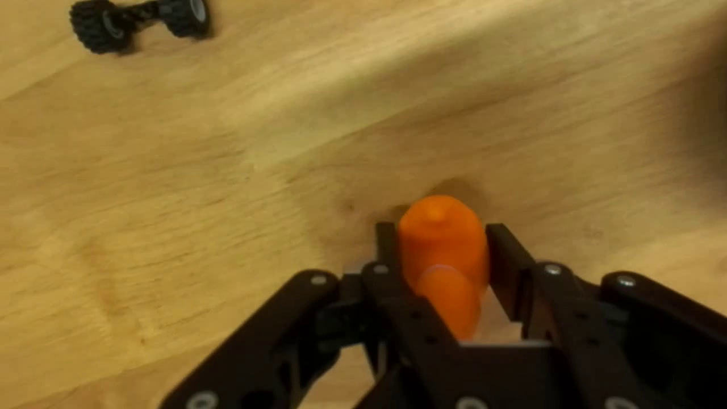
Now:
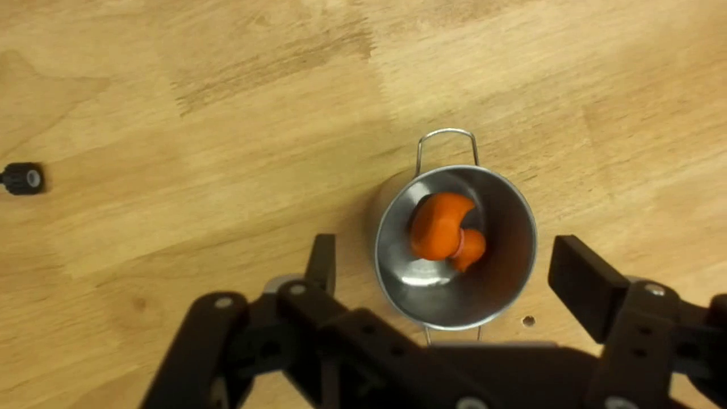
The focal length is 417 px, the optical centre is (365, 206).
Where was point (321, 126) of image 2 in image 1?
out of view
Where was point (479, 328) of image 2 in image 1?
out of view
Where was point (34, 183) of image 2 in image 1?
[200, 15]
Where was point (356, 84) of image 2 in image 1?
out of view
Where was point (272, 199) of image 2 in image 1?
[564, 22]
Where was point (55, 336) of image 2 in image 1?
[237, 252]
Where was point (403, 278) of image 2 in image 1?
out of view
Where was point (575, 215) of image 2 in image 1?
out of view
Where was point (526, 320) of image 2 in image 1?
out of view
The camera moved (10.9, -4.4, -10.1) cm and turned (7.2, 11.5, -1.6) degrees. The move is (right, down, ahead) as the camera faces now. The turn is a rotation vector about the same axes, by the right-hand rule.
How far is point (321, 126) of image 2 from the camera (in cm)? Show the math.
Same point in image 1: out of view, so can't triangulate
Estimated depth: about 28.1 cm
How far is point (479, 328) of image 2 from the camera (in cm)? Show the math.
Same point in image 1: out of view, so can't triangulate
Estimated depth: about 31.4 cm
